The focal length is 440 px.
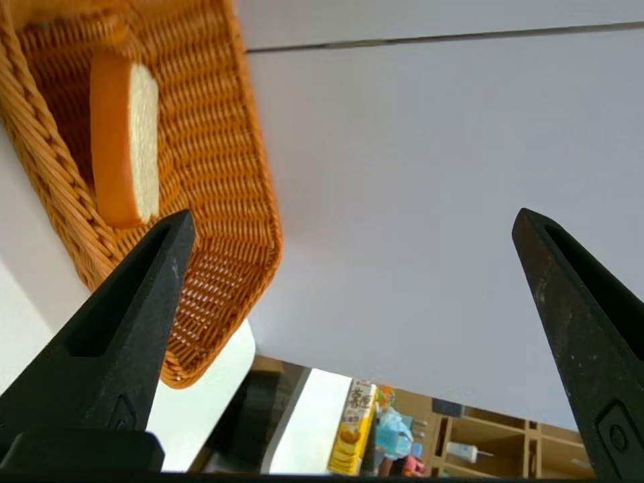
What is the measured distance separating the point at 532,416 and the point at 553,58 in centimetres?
37.4

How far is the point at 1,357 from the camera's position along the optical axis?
0.283 meters

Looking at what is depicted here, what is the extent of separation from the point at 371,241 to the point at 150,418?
0.276 metres

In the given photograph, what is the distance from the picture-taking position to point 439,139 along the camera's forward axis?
1.105 feet

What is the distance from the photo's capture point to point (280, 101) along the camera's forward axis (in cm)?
37.2

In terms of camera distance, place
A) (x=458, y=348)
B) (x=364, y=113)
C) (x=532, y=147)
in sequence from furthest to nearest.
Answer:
(x=458, y=348) → (x=364, y=113) → (x=532, y=147)

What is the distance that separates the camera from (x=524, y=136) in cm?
31.2

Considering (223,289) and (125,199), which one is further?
(223,289)

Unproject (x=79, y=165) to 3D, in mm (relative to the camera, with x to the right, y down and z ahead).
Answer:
(-175, -55, 309)

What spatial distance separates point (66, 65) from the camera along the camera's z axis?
29.5 centimetres

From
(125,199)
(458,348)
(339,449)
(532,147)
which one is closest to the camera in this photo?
(125,199)

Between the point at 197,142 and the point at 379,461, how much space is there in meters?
0.986

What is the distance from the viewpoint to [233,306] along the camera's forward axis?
39.6 centimetres

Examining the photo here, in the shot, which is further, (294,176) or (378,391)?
(378,391)

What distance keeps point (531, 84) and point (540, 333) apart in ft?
0.756

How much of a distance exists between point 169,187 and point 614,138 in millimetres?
352

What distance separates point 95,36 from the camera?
0.313 metres

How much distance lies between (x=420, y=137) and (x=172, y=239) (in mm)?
275

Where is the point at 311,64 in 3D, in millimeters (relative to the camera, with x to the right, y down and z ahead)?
(-8, -139, 341)

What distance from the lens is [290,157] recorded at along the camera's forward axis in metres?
0.400

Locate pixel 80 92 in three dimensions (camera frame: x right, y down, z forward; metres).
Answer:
(-0.173, -0.106, 0.307)

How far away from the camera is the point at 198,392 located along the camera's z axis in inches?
19.25

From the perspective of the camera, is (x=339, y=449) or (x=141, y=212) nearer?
(x=141, y=212)
